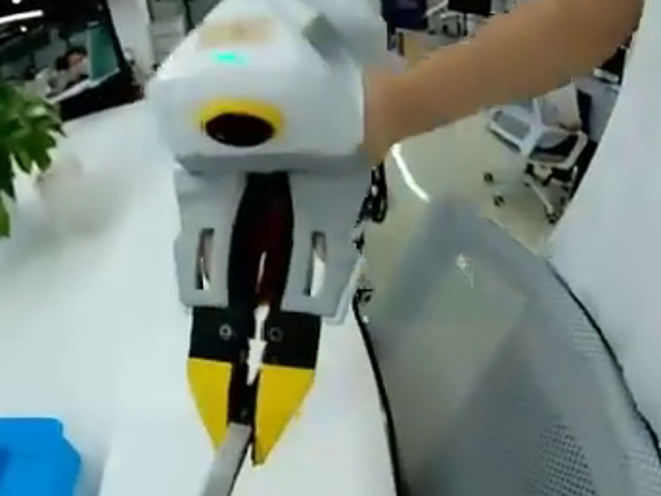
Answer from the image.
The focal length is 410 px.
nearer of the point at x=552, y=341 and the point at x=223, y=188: point at x=223, y=188
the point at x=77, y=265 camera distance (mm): 523
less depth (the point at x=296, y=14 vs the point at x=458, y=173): point at x=296, y=14
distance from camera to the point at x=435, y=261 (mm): 362
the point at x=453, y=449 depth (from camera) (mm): 294
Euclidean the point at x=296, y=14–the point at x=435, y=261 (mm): 283
